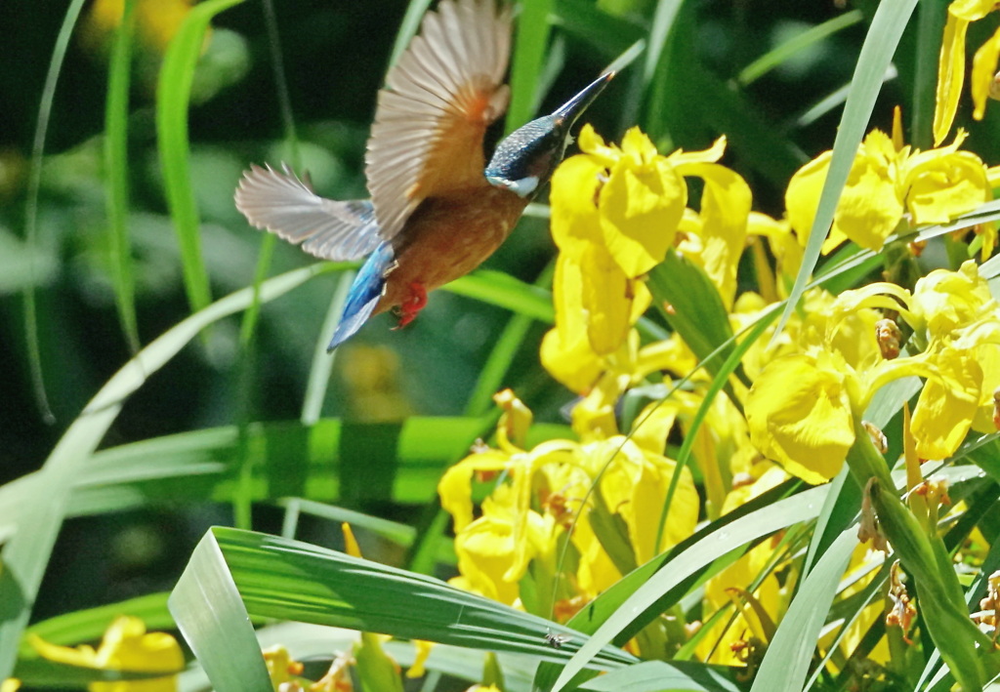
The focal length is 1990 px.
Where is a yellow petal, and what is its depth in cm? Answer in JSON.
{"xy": [722, 223], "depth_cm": 81.3}
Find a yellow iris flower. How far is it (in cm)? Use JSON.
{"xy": [889, 190], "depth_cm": 72.2}
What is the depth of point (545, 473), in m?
0.836
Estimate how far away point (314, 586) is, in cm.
65.6
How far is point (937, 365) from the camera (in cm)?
64.7
